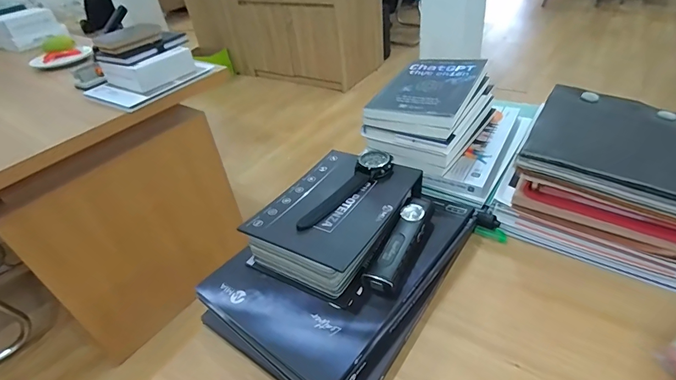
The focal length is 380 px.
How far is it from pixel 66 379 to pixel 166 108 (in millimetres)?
903

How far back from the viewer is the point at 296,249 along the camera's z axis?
1.338 feet

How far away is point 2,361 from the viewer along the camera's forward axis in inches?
49.46

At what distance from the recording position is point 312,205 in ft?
1.53

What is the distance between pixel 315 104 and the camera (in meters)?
2.46

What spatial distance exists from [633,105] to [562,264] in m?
0.24

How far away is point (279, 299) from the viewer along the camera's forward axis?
417mm

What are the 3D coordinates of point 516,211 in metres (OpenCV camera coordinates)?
(0.230, 0.027, 0.490)

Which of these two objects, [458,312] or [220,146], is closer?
[458,312]

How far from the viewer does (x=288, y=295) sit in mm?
420

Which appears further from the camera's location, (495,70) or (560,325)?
(495,70)

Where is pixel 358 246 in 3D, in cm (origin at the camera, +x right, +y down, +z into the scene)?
(2.1, 5.9, 39.6)

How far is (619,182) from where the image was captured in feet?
1.33

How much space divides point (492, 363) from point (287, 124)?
2134 mm

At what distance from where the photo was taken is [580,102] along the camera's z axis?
0.53 metres

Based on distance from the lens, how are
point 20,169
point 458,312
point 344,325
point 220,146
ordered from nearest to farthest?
1. point 344,325
2. point 458,312
3. point 20,169
4. point 220,146

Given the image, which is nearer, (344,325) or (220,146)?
(344,325)

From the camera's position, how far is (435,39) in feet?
6.63

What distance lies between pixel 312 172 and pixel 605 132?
37.7 centimetres

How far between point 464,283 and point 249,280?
0.26 m

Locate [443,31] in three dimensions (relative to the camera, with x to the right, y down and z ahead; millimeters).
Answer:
(549, -828, 1986)

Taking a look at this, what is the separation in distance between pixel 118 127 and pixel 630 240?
106.1 cm

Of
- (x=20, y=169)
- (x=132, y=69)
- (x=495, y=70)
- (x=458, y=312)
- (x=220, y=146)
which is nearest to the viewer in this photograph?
(x=458, y=312)
